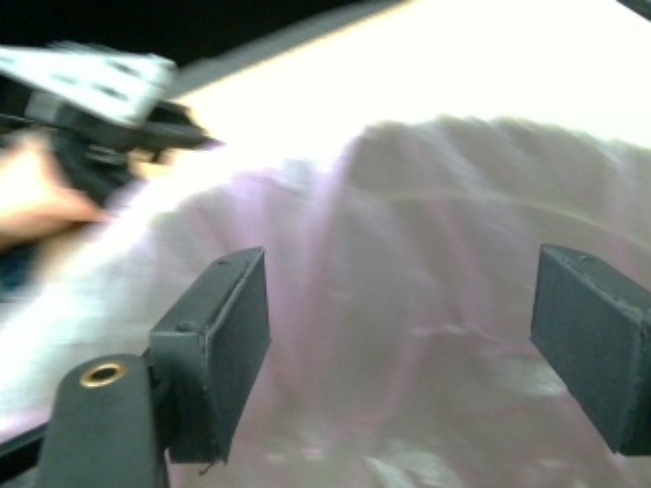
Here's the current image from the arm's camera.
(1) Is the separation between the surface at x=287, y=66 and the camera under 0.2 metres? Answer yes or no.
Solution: no
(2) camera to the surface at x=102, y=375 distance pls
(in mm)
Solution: about 69 millimetres
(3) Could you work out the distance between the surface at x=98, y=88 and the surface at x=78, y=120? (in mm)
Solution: about 24 millimetres
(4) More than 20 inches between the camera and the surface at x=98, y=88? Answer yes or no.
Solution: no
